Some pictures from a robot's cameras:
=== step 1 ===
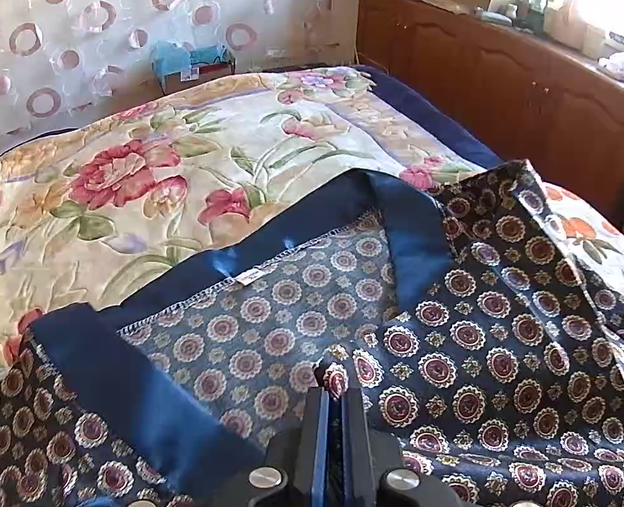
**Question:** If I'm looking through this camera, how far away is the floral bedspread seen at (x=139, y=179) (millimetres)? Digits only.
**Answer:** 755

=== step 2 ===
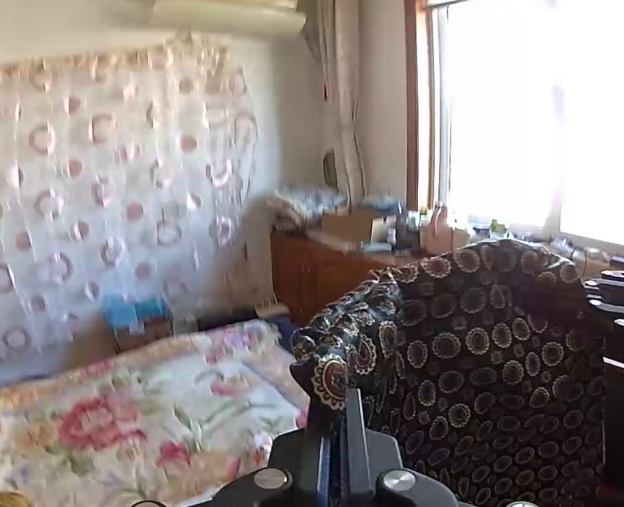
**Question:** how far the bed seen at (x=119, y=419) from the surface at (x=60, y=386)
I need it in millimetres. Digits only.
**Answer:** 339

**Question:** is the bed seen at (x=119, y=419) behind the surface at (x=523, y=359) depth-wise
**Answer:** yes

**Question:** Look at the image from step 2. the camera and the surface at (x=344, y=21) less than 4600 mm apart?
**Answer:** yes

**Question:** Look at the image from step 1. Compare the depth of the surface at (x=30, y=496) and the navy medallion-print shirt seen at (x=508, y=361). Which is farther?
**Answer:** navy medallion-print shirt seen at (x=508, y=361)

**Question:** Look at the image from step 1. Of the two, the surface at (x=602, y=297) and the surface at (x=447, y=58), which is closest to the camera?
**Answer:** surface at (x=602, y=297)

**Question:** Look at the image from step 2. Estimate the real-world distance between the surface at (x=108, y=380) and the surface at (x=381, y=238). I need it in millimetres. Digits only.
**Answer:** 1362

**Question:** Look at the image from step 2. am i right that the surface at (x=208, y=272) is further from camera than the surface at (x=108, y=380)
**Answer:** yes

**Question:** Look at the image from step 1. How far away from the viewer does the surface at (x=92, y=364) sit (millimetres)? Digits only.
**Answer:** 158

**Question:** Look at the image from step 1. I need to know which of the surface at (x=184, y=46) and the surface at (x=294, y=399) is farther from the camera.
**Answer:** surface at (x=184, y=46)

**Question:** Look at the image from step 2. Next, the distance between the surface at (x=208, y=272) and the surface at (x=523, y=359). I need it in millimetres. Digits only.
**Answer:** 2128

